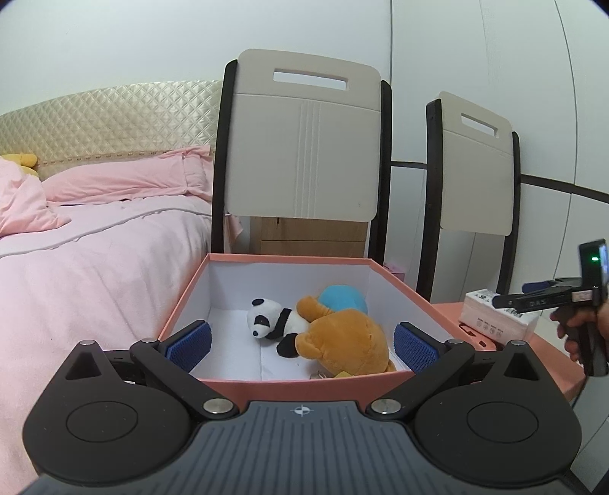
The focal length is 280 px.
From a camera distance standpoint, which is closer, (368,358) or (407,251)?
(368,358)

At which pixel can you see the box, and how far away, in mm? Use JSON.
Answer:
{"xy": [289, 388], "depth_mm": 196}

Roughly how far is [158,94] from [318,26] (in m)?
0.861

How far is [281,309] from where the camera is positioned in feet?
1.384

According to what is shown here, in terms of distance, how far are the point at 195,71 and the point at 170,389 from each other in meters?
1.409

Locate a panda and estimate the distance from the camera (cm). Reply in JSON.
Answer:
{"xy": [267, 318], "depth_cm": 40.7}

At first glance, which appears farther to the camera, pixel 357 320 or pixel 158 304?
pixel 357 320

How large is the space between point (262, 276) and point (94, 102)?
1.196m

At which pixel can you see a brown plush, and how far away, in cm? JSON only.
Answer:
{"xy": [343, 335], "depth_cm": 33.0}

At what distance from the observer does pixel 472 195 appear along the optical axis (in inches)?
23.06

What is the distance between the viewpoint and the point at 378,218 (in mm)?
546

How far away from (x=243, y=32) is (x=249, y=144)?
107.1cm

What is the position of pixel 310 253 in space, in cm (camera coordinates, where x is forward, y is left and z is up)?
(100.6, -2.9, 0.9)

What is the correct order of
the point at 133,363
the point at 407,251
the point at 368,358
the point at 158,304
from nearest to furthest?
the point at 133,363
the point at 158,304
the point at 368,358
the point at 407,251

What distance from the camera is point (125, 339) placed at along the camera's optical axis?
175 mm

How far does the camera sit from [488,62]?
65.2 centimetres

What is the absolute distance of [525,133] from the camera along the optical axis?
581mm

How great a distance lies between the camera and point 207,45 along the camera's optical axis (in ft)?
3.388

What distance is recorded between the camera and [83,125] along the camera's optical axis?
898mm

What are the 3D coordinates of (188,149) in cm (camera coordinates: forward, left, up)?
(102.9, 45.6, 42.3)
